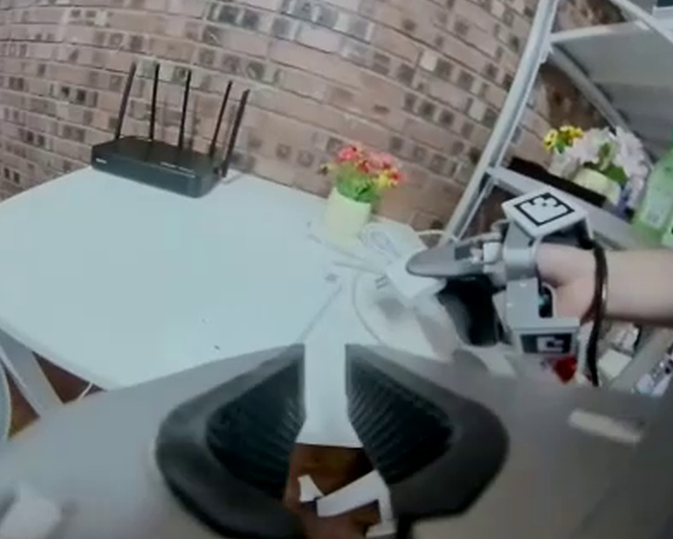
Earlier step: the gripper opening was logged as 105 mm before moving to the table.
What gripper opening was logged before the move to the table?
105 mm
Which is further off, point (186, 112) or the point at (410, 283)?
Point (186, 112)
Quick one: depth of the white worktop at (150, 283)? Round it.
Approx. 24 centimeters
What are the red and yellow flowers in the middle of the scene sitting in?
The red and yellow flowers are in a pale, light-coloured pot.
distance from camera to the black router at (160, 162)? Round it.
Approx. 39 centimeters
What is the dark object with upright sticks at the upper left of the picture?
It is a black router with several antennas.
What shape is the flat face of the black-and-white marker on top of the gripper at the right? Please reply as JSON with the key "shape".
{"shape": "square"}
